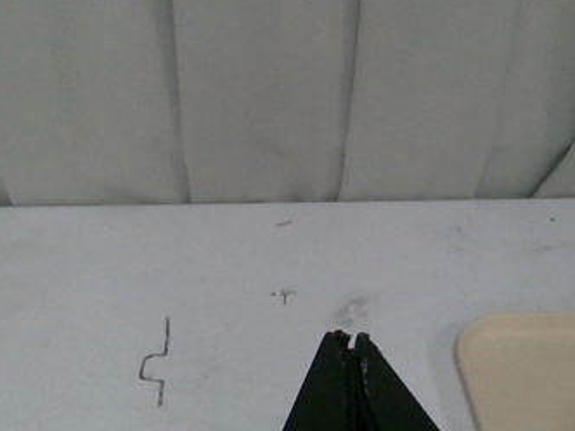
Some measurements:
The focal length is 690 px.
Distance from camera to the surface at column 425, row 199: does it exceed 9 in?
yes
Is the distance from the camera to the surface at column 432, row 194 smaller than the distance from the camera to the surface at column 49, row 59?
no
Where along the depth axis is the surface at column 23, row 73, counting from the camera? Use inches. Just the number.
17.6
